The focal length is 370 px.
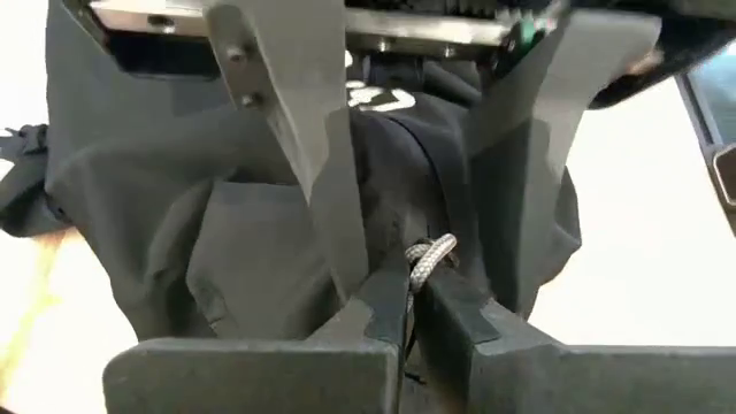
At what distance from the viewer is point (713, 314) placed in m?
0.27

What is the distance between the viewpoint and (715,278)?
0.922 feet

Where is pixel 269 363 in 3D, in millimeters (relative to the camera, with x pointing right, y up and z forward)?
(-10, -14, 35)

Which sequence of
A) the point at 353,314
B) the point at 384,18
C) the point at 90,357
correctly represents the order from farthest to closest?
the point at 90,357
the point at 384,18
the point at 353,314

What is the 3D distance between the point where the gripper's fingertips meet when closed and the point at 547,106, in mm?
66

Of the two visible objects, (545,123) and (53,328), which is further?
(53,328)

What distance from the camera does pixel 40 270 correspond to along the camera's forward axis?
302mm

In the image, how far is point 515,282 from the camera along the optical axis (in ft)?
0.38

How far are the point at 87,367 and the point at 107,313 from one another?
0.04 m

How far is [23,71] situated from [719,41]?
59.0cm

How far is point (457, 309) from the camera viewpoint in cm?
7.1

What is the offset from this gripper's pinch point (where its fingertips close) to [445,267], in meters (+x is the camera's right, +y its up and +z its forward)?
(0.009, 0.004, -0.013)

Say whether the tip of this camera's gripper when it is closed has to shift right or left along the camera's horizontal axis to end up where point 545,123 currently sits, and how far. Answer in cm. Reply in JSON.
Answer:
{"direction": "right", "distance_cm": 4.3}

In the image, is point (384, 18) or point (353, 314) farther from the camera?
point (384, 18)

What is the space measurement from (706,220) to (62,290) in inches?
20.50

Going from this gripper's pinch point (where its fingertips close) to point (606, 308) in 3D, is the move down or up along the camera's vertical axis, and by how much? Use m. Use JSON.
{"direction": "down", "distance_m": 0.053}

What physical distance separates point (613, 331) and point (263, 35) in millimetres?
296

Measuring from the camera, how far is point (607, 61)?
4.23 inches

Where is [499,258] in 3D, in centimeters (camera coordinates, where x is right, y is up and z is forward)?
(4.2, -1.6, 12.3)

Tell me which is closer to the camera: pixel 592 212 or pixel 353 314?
pixel 353 314

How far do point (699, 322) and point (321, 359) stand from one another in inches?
13.60

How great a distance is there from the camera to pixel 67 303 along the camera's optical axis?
290 millimetres

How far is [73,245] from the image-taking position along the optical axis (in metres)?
0.31

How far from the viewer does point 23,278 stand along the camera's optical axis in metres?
0.30

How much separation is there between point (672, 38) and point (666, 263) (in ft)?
0.77

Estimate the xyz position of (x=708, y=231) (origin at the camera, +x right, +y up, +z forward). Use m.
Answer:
(0.270, -0.017, 0.294)

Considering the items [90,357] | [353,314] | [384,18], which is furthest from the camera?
[90,357]
